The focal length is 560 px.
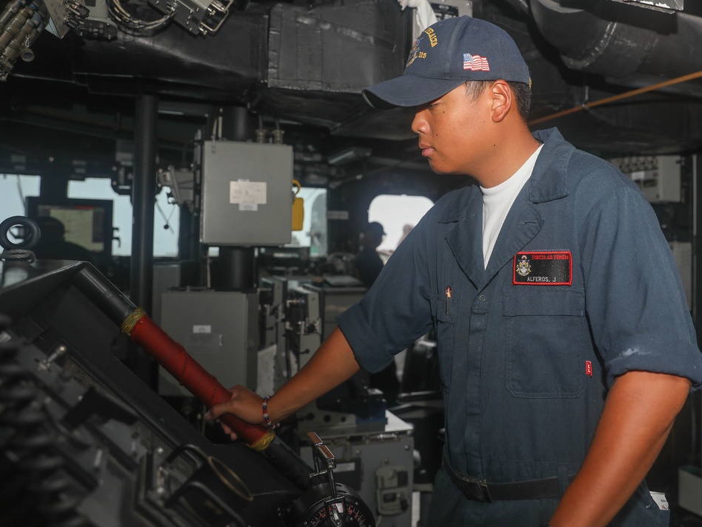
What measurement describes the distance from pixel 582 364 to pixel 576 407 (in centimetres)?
8

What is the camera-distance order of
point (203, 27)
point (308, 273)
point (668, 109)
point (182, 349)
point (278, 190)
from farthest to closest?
point (308, 273) > point (668, 109) > point (278, 190) > point (203, 27) > point (182, 349)

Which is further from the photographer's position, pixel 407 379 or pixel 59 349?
pixel 407 379

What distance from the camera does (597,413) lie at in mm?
1086

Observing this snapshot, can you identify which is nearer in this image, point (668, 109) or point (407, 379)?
point (668, 109)

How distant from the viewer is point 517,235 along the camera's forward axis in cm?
116

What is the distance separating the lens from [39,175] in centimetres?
566

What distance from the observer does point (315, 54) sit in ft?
7.93

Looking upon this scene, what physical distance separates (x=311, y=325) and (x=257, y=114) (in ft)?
3.70

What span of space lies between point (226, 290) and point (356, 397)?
81 cm

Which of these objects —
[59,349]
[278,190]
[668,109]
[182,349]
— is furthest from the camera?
[668,109]

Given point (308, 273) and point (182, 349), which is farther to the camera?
point (308, 273)

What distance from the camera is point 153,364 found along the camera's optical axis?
3030mm

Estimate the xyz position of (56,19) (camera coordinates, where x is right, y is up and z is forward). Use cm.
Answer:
(-95, 79, 182)

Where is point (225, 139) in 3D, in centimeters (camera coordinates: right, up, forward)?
(-65, 65, 292)

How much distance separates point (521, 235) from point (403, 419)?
2.31 meters

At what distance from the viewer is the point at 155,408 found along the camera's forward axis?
3.52 ft

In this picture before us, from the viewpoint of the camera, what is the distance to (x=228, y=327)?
2662 mm

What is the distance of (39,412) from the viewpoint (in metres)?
0.56

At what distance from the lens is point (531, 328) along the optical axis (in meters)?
1.11

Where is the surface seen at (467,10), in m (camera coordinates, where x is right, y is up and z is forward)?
(0.50, 1.09, 2.40)

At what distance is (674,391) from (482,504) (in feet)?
1.56

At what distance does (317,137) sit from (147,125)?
8.88 ft
